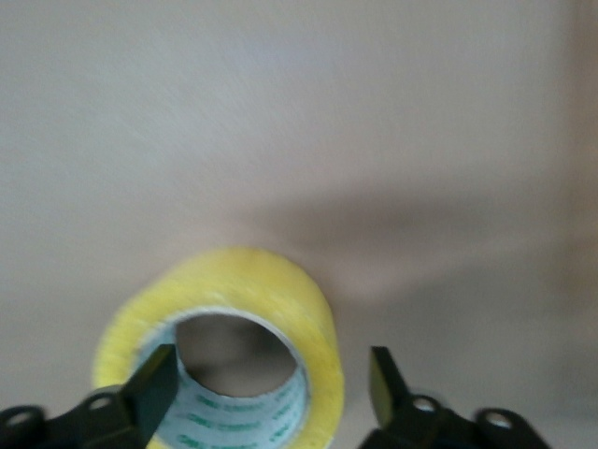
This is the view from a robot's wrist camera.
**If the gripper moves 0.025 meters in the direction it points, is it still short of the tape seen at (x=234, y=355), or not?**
yes

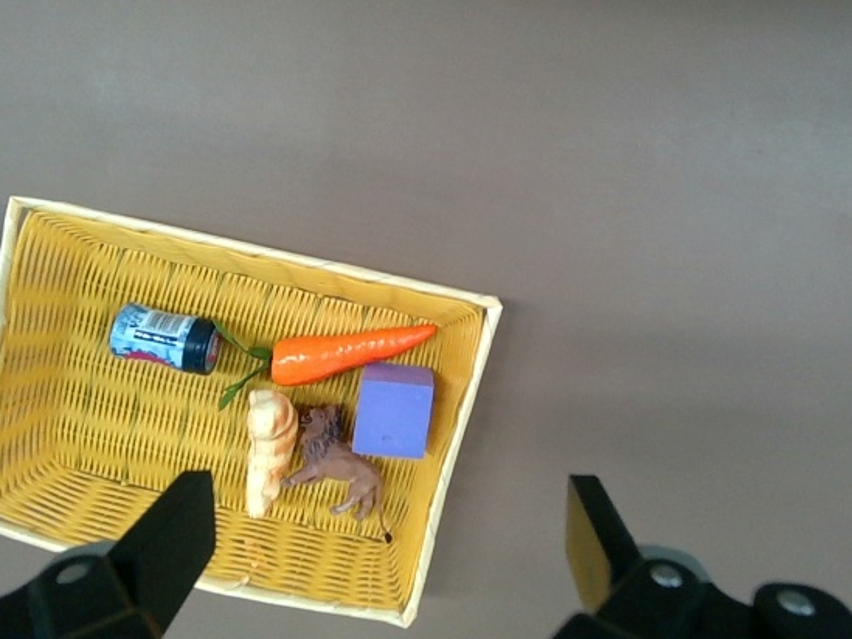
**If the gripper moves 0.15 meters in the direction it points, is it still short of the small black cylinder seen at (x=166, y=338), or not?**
yes

